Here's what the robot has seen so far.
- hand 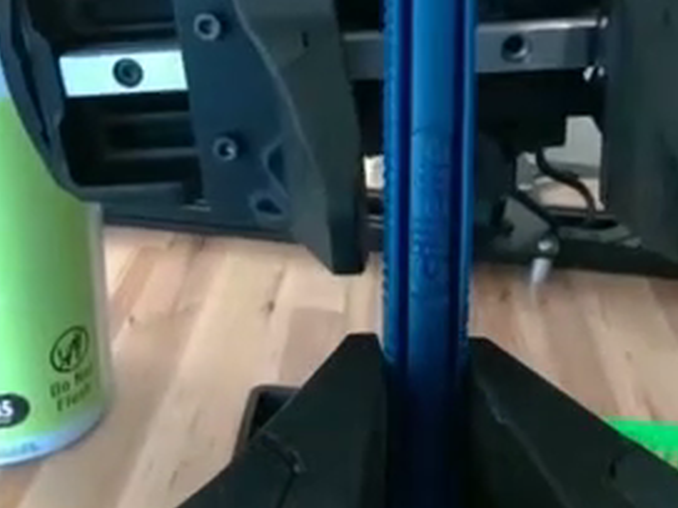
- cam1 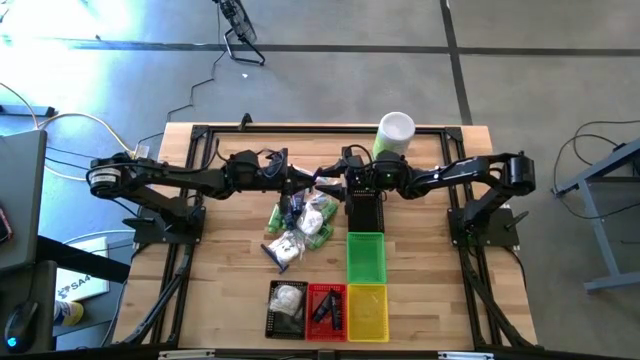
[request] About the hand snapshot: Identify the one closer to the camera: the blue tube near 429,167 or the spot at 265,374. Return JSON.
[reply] {"estimate": "blue tube near 429,167"}
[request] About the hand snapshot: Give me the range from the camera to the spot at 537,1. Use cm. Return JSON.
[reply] {"estimate_cm": 16.9}
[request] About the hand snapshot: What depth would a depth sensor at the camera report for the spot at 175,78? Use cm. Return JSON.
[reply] {"estimate_cm": 17.2}
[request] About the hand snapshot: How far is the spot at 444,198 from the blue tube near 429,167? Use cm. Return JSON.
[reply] {"estimate_cm": 0.4}
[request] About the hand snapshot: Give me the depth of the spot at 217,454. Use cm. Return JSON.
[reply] {"estimate_cm": 41.0}
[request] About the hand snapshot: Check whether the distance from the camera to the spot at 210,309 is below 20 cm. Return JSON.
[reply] {"estimate": false}
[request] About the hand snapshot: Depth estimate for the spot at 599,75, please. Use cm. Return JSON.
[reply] {"estimate_cm": 17.1}
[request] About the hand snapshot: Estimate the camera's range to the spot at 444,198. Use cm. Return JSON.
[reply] {"estimate_cm": 9.1}
